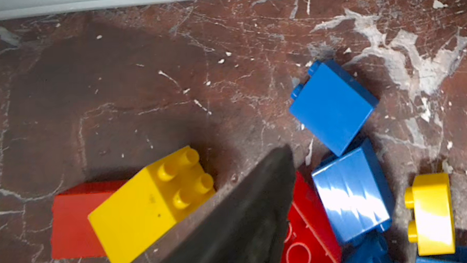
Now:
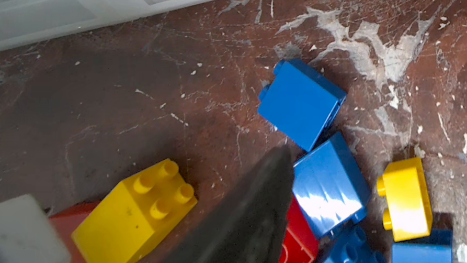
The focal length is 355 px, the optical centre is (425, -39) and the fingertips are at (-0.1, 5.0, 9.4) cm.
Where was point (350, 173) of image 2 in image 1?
[378, 181]
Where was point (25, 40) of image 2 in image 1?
[53, 10]
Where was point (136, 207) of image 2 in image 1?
[159, 195]
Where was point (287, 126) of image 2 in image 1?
[316, 127]
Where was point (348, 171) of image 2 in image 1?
[376, 179]
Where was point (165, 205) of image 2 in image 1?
[187, 195]
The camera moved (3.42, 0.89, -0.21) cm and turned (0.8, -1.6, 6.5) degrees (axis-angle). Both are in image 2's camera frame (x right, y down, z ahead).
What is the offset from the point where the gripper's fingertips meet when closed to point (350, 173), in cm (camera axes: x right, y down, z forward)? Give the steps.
In image 1: (378, 181)
Lens distortion: small
With the camera's turn undone = (378, 181) rotated by (-0.8, 1.6, -6.5) degrees = (413, 191)
Disparity in x = 413 − 350 = 63 px
Pixels from centre = 413 − 425 = -12 px
Depth = (focal length × move right − pixels from centre × move ahead) / disparity = (355 × 3.42 − (-12) × (-0.21)) / 63 = (1214.1 − 2.52) / 63 = 1211.58 / 63 = 19.2 cm
Right of the camera ≈ -4.0 cm
Down from the camera ≈ 10.7 cm
From the fingertips = (right, down, depth) − fingertips = (-4.0, 10.7, 19.2) − (-0.1, 5.0, 9.4) = (-3.9, 5.7, 9.8) cm
If I closed now, would that point be between the fingertips? no
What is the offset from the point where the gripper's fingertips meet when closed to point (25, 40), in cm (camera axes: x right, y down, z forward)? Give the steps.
In image 1: (53, 10)
Lens distortion: small
With the camera's turn undone = (53, 10) rotated by (-0.8, 1.6, -6.5) degrees = (80, 54)
Disparity in x = 80 − 25 = 55 px
Pixels from centre = 80 − 425 = -345 px
Depth = (focal length × move right − pixels from centre × move ahead) / disparity = (355 × 3.42 − (-345) × (-0.21)) / 55 = (1214.1 − 72.45) / 55 = 1141.65 / 55 = 20.8 cm
Right of the camera ≈ -23.5 cm
Down from the camera ≈ 4.3 cm
From the fingertips = (right, down, depth) − fingertips = (-23.5, 4.3, 20.8) − (-0.1, 5.0, 9.4) = (-23.4, -0.7, 11.4) cm
If I closed now, would that point be between the fingertips? no
